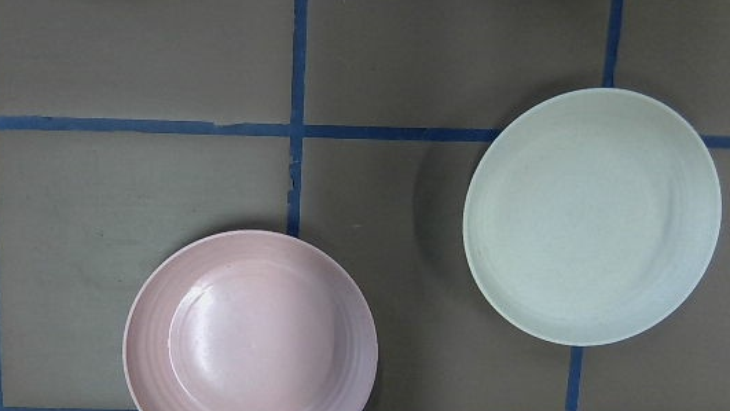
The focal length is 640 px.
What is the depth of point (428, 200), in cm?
51.2
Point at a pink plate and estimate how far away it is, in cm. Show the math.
Position in the image: (252, 351)
Edge pixels: (124, 351), (375, 351)
Apparent size = 375 - 124 = 251 px
True size ≈ 20.1 cm
Depth = focal length × true size / apparent size = 640 × 20.1 / 251 = 51.3 cm
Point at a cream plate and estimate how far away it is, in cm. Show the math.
Position in the image: (594, 202)
Edge pixels: (592, 90), (592, 344)
Apparent size = 344 - 90 = 254 px
True size ≈ 20.2 cm
Depth = focal length × true size / apparent size = 640 × 20.2 / 254 = 50.9 cm
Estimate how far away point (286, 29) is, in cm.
48.8
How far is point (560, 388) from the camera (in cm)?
54.2
